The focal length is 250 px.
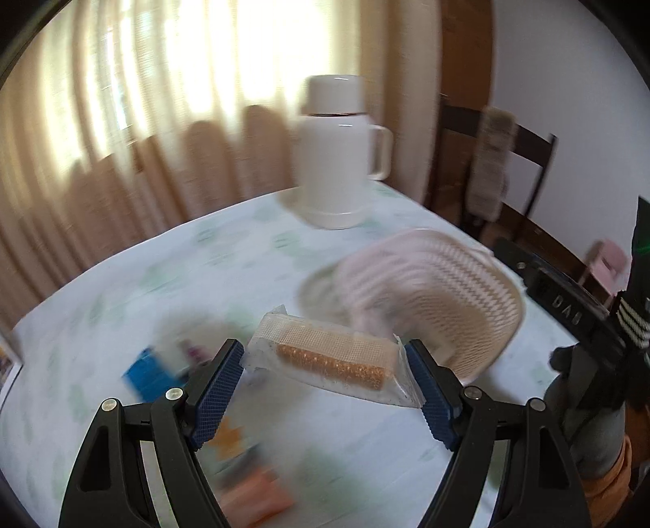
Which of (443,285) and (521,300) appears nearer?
(521,300)

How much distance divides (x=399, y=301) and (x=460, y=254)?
92 mm

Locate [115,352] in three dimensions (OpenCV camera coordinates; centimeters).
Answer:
(-27.5, 10.2, 23.3)

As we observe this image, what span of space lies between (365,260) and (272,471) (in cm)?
21.9

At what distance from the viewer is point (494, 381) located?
7.95 inches

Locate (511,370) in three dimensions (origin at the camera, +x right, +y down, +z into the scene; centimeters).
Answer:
(21.0, 10.6, 20.7)

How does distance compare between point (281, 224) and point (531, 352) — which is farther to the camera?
point (281, 224)

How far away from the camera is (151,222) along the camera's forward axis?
69.7cm

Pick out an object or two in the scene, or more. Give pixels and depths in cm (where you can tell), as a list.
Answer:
- pink basket (466,292): 25.7 cm
- clear-wrapped wafer snack (331,363)

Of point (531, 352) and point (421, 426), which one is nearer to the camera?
point (421, 426)

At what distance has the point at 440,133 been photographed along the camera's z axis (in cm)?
65.9

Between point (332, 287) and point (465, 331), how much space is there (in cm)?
17.0

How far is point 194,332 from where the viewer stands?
26.3 centimetres

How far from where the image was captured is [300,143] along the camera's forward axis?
1.067 ft

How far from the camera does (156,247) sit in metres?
0.36

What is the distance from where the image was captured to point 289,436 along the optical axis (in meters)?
0.18

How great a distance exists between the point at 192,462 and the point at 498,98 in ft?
7.99

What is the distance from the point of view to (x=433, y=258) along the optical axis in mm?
283
